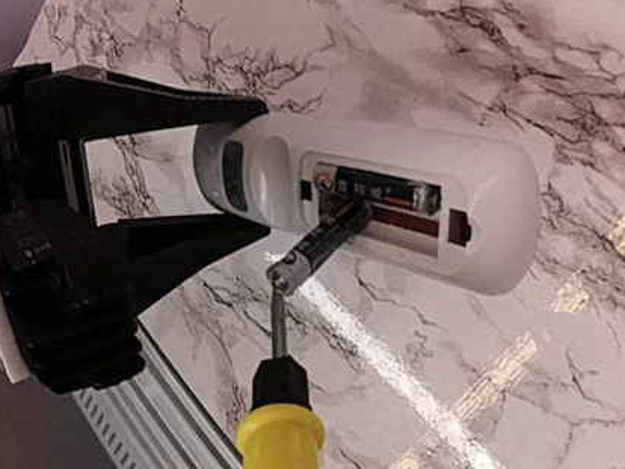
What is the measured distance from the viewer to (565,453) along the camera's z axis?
0.757 ft

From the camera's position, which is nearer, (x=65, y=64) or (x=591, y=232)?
(x=591, y=232)

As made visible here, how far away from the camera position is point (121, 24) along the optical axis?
431 mm

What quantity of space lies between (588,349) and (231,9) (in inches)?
12.70

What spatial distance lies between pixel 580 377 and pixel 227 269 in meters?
0.231

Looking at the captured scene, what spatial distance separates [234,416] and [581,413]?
22.5 cm

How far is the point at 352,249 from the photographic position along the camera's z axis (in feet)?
0.561

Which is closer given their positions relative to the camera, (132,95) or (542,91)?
(132,95)

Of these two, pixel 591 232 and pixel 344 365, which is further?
pixel 344 365

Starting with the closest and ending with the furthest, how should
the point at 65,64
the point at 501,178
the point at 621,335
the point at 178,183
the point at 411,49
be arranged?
the point at 501,178 → the point at 621,335 → the point at 411,49 → the point at 178,183 → the point at 65,64

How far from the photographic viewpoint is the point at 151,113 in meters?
0.166

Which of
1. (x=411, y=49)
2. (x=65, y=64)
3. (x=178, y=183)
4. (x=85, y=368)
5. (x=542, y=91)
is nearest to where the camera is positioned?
(x=85, y=368)

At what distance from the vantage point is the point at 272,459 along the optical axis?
9.1cm

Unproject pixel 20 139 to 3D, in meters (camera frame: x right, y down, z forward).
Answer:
(-0.095, -0.032, 0.151)

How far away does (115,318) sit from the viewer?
0.323 feet

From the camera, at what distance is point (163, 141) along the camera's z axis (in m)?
0.389

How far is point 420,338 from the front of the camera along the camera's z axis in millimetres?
277

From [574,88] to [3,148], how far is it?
0.255 m

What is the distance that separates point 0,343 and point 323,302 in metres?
0.222

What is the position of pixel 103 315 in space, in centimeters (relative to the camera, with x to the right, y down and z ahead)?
(-4.2, 1.6, 9.7)

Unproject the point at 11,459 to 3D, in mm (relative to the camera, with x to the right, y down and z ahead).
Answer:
(-369, 277, 524)

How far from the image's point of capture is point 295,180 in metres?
0.174

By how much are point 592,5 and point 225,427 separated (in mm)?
351
